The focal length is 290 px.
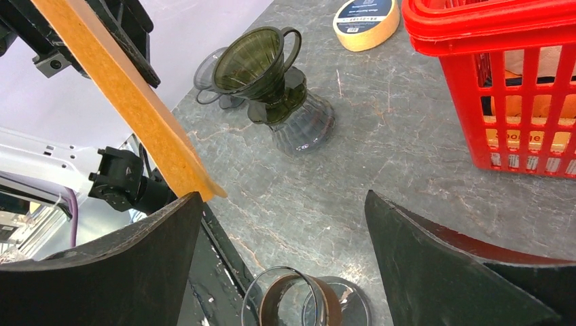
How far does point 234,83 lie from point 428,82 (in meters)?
0.27

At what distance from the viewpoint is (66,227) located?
2.417 ft

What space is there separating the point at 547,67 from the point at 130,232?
314mm

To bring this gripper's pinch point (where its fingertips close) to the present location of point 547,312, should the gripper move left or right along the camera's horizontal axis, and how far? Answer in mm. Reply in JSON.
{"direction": "right", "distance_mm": 47}

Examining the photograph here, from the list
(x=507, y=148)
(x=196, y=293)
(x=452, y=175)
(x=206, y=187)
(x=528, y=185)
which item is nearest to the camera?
(x=206, y=187)

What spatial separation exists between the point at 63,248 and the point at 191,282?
0.45m

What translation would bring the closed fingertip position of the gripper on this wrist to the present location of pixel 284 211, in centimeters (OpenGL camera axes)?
(-0.2, -5.4, -28.7)

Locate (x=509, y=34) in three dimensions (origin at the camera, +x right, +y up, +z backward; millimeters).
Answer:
(108, 62, -140)

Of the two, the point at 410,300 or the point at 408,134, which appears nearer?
the point at 410,300

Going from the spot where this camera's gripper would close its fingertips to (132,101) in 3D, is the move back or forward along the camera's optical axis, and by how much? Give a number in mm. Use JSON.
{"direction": "back", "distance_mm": 25}

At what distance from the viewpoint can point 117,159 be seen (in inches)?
18.92

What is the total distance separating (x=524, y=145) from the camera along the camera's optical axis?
248mm

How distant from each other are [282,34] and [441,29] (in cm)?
22.4

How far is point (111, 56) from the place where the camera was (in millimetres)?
114

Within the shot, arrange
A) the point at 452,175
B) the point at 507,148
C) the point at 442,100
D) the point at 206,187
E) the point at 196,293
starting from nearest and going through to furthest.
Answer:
the point at 206,187, the point at 507,148, the point at 452,175, the point at 442,100, the point at 196,293

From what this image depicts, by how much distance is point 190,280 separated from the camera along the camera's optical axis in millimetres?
459

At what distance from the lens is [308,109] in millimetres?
407

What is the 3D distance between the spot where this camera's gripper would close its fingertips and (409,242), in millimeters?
69

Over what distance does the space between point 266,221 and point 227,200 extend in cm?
9.6

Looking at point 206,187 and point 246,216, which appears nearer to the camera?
point 206,187

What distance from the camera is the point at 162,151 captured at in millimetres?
138

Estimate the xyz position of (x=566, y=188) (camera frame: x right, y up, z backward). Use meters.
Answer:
(0.275, -0.025, -0.285)

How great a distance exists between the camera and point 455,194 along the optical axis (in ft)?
1.09

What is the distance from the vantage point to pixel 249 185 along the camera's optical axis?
0.49 meters

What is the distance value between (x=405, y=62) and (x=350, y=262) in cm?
31.2

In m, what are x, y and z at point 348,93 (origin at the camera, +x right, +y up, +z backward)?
(0.101, 0.115, -0.481)
